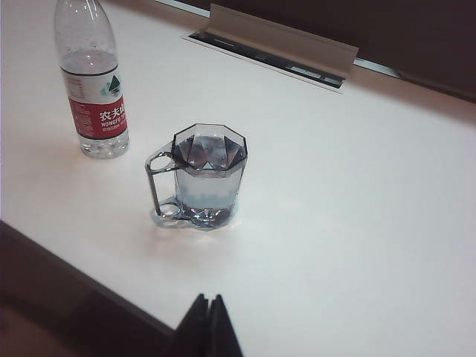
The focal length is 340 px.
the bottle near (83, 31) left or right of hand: Left.
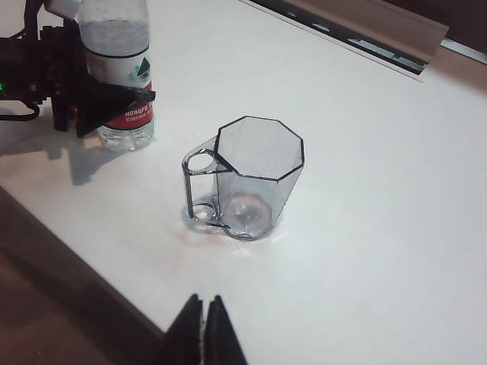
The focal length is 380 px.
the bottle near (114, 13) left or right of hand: Left.
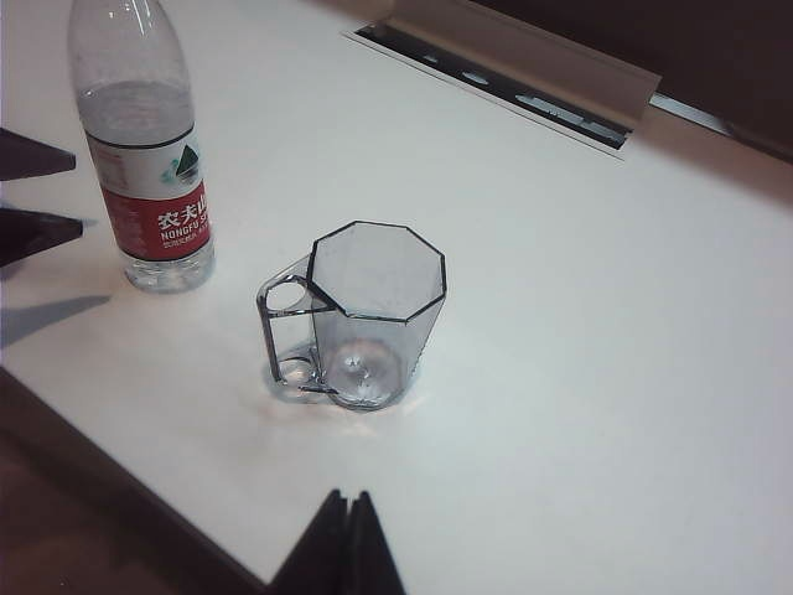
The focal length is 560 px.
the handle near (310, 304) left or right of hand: Left.
